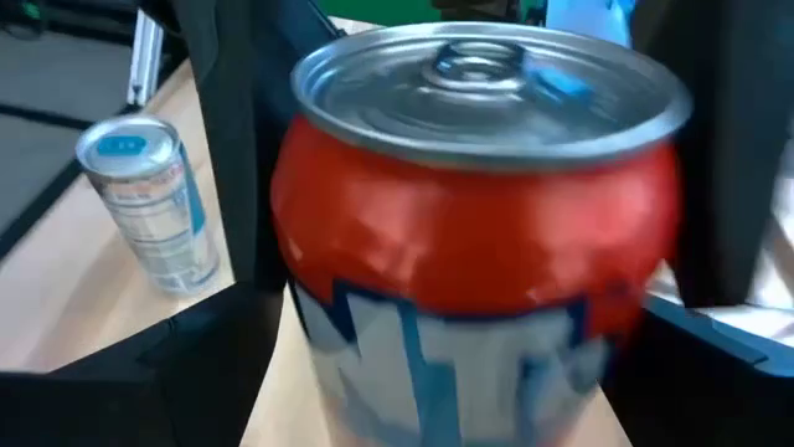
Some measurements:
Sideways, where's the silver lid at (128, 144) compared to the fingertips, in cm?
16.2 cm left
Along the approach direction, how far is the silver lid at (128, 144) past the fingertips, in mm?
131 mm
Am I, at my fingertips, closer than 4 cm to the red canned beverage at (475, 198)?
No
